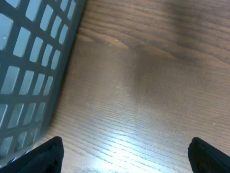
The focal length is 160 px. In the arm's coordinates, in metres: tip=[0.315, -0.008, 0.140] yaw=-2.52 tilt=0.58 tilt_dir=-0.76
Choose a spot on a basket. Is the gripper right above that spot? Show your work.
Basket: at (11, 74)
Where the gripper would land: (135, 122)
Error right in the picture ≈ -0.107 m
Error up in the picture ≈ 0.051 m
Picture right, in the arm's axes = (cos(yaw), sin(yaw)) = (cos(-2.52), sin(-2.52)) = (-0.813, -0.582)
Picture up, in the arm's axes = (-sin(yaw), cos(yaw)) = (0.582, -0.813)
Move = error right × picture right + error up × picture up = -0.107 × (-0.813, -0.582) + 0.051 × (0.582, -0.813) = (0.117, 0.021) m
Goal = tip + move = (0.315, -0.008) + (0.117, 0.021) = (0.432, 0.013) m
Length of the move = √(0.117² + 0.021²) = 0.119 m
Lined up (within 0.02 m)? 0.119 ≥ 0.02, so no
